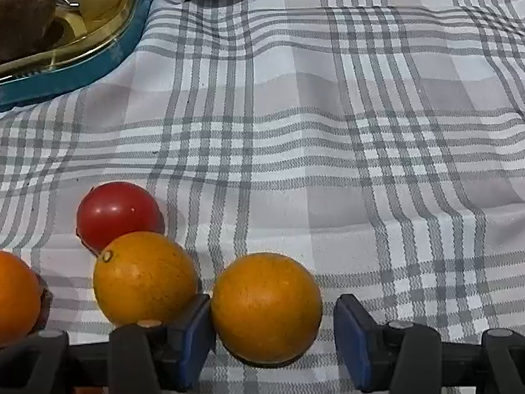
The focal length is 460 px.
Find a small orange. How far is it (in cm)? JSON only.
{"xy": [266, 309], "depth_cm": 12.7}
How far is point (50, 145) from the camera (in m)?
0.23
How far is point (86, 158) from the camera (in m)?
0.23
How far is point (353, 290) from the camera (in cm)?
17.0
